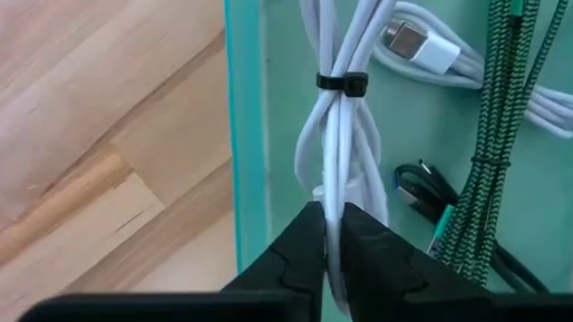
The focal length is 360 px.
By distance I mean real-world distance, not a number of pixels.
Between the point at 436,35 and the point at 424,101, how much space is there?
0.04 metres

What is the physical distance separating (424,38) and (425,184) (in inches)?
2.69

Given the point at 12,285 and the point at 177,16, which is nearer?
the point at 177,16

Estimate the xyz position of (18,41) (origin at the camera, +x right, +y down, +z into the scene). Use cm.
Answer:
(-13.0, -5.8, 17.7)

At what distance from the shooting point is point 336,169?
100mm

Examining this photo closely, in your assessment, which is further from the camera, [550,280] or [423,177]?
[550,280]

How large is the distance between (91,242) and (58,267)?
0.078 feet

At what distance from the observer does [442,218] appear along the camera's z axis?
0.16m

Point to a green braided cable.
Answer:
(502, 118)

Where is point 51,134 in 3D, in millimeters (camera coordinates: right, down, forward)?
(-118, -14, 184)

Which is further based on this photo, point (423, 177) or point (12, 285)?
point (12, 285)

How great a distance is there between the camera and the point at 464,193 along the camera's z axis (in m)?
0.16

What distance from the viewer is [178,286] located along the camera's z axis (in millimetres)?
197

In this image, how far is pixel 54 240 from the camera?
0.19 m

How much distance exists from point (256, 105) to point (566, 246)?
18.7 cm

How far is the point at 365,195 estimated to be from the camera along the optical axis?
4.54 inches

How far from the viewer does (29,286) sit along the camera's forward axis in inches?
7.78

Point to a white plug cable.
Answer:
(442, 57)

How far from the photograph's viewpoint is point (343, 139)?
101mm
